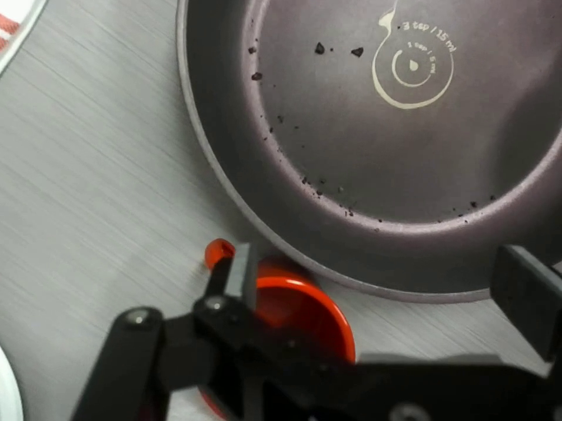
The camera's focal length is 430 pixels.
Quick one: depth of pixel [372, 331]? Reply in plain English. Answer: Seen from the camera, pixel [372, 331] lies at a depth of 317 mm.
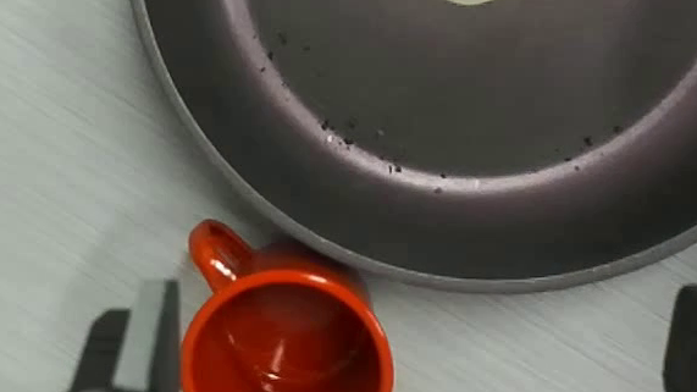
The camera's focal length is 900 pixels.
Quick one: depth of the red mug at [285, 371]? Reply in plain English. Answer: Seen from the camera, the red mug at [285, 371] lies at a depth of 445 mm.
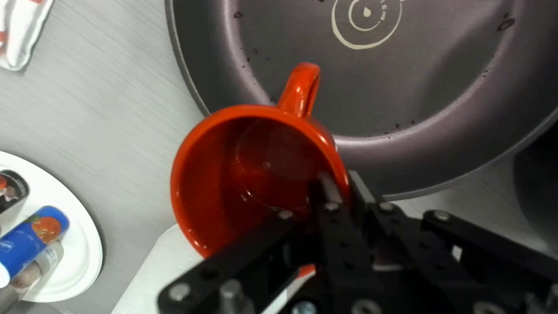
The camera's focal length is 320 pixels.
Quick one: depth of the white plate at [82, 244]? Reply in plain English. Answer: Seen from the camera, the white plate at [82, 244] lies at a depth of 389 mm.
